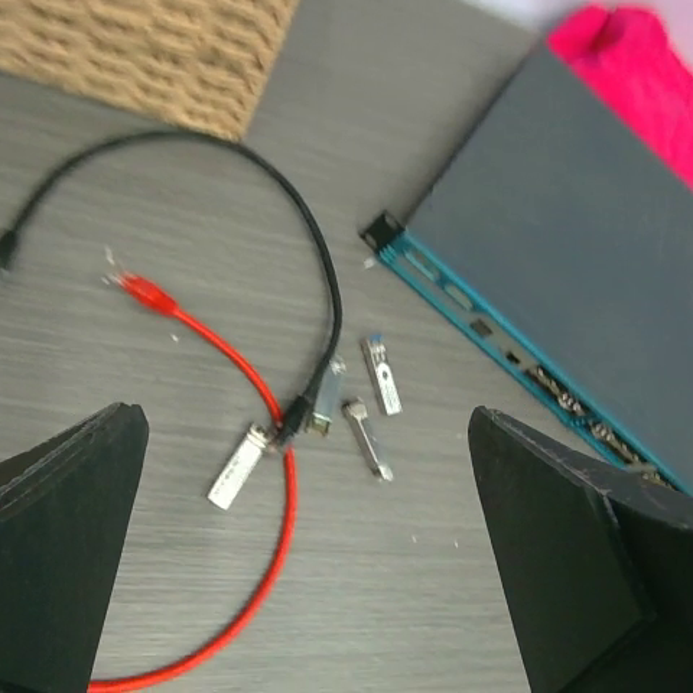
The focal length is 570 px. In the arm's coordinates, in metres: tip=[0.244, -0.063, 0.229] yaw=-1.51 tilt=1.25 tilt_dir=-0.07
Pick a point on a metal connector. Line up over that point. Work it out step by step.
Metal connector: pixel (251, 448)
Where the gripper would land: (177, 495)
Offset right in the picture ≈ 0.041 m
Offset up in the picture ≈ 0.029 m
Picture right, in the arm's axes = (cos(yaw), sin(yaw)) = (cos(-1.51), sin(-1.51)) = (0.061, -0.998)
Picture up, in the arm's axes = (-sin(yaw), cos(yaw)) = (0.998, 0.061)
Move = offset right · picture right + offset up · picture up = 0.041 · (0.061, -0.998) + 0.029 · (0.998, 0.061) = (0.031, -0.039) m
Goal = tip + move = (0.244, -0.063) + (0.031, -0.039) = (0.275, -0.102) m
Distance to move = √(0.031² + (-0.039)²) = 0.050 m
Already lined up (within 0.02 m)? 0.050 ≥ 0.02, so no
